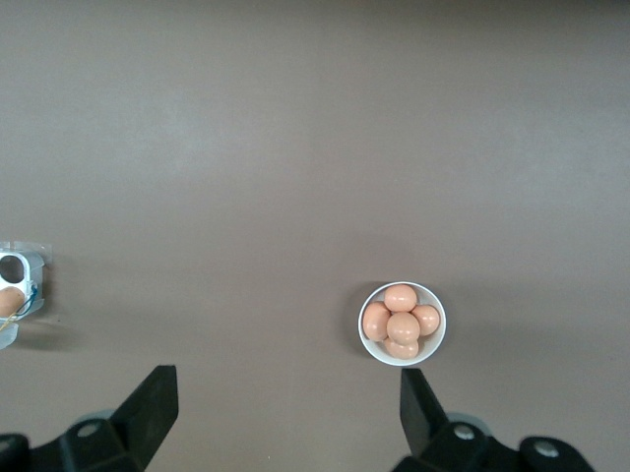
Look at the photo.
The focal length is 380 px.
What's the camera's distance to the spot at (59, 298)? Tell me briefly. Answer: In this image, the depth of the spot at (59, 298) is roughly 57.4 centimeters.
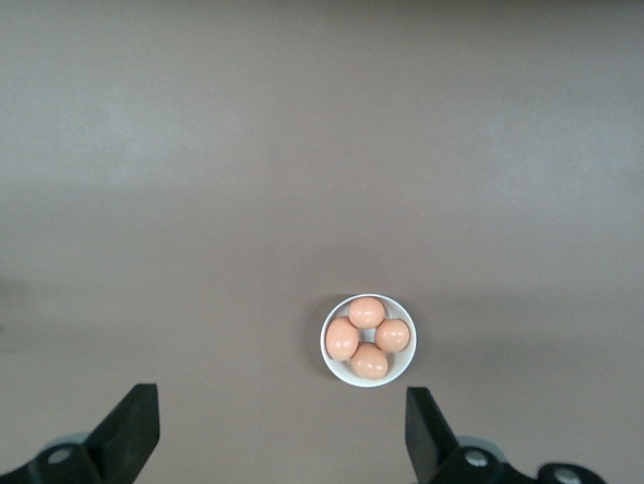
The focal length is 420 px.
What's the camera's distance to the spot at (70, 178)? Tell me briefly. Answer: In this image, the depth of the spot at (70, 178) is roughly 53.5 centimeters.
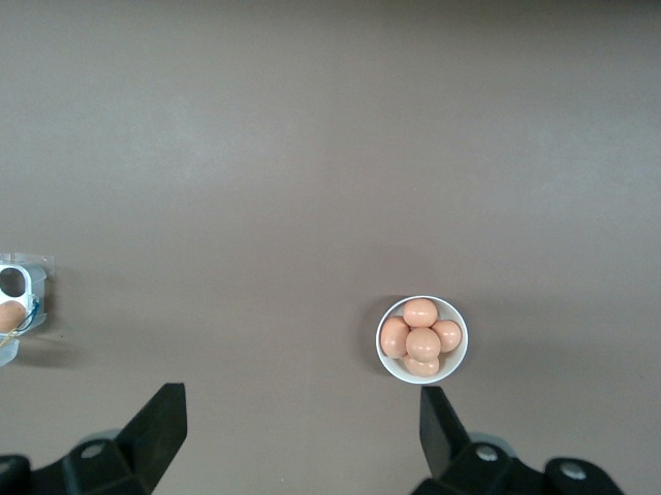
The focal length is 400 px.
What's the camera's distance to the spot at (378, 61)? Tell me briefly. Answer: In this image, the depth of the spot at (378, 61) is roughly 51.9 centimeters.
